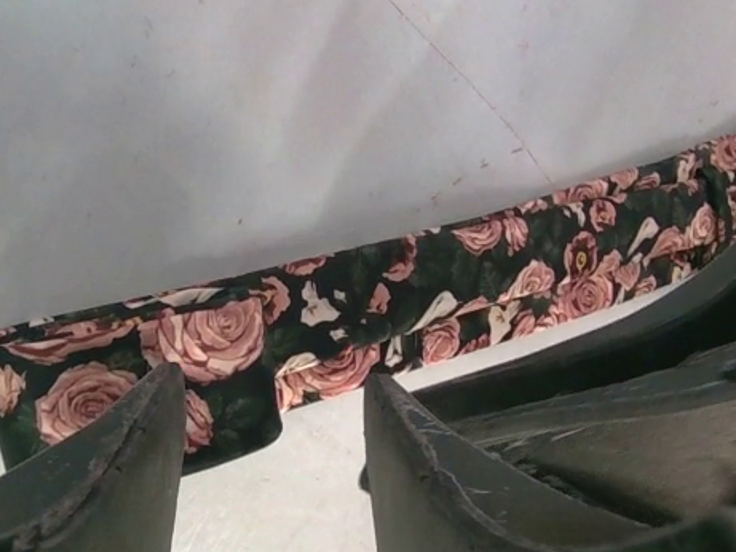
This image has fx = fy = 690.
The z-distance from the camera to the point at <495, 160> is 27 cm.
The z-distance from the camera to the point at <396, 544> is 11 cm.
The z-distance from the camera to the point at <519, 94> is 27 cm.
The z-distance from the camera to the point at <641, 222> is 31 cm.
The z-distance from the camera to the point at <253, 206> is 20 cm.
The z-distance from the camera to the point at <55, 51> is 15 cm.
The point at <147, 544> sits 11 cm from the camera.
